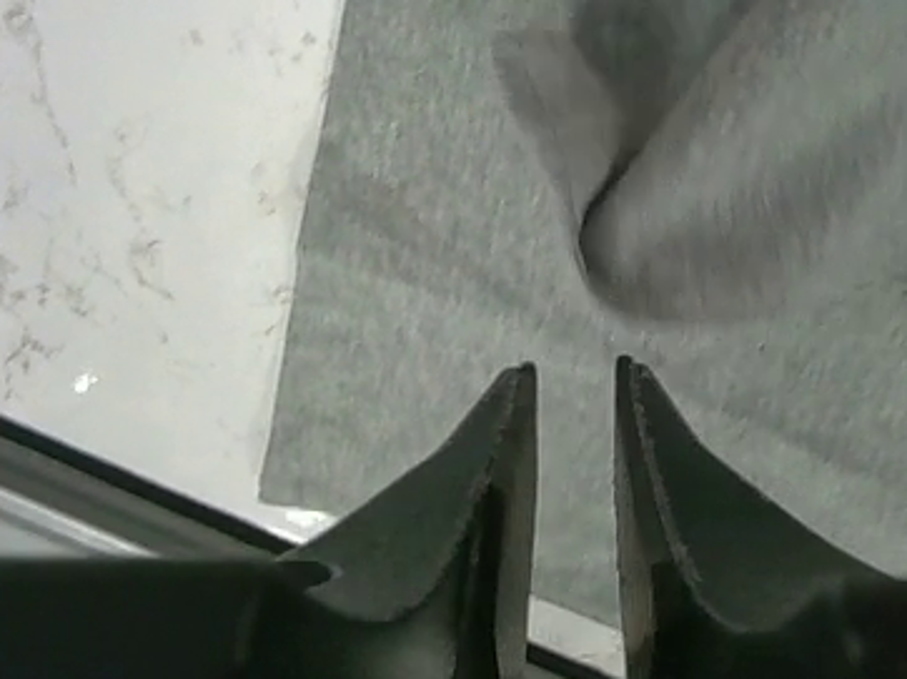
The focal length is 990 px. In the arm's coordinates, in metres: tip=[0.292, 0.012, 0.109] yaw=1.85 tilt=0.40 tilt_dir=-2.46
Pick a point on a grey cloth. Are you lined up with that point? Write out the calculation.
Grey cloth: at (855, 41)
Spot straight below the gripper: (644, 140)
Gap right in the picture ≈ 0.045 m
Gap up in the picture ≈ 0.027 m
Picture right, in the arm's axes = (cos(yaw), sin(yaw)) = (cos(1.85), sin(1.85)) = (-0.276, 0.961)
Picture up, in the arm's axes = (-sin(yaw), cos(yaw)) = (-0.961, -0.276)
Move = gap right · picture right + gap up · picture up = 0.045 · (-0.276, 0.961) + 0.027 · (-0.961, -0.276) = (-0.038, 0.036) m
Target = tip + move = (0.292, 0.012) + (-0.038, 0.036) = (0.254, 0.048) m
Length of the move = √((-0.038)² + 0.036²) = 0.052 m
Lined up (within 0.02 m)? 0.052 ≥ 0.02, so no
